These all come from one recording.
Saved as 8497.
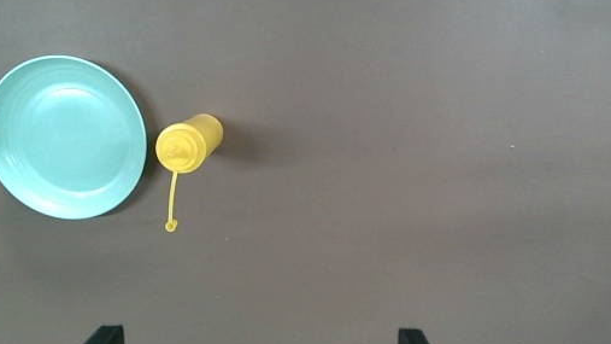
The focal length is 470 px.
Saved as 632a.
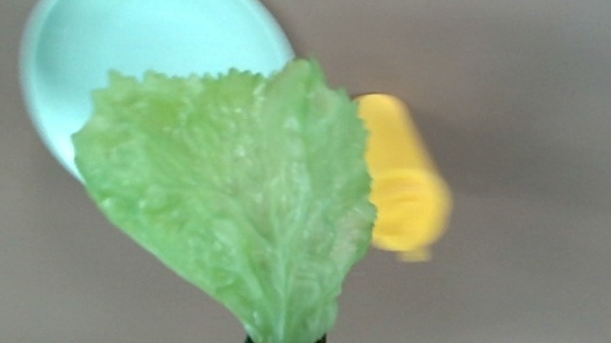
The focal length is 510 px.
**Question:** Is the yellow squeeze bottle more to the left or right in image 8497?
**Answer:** left

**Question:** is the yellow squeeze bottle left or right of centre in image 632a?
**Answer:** right

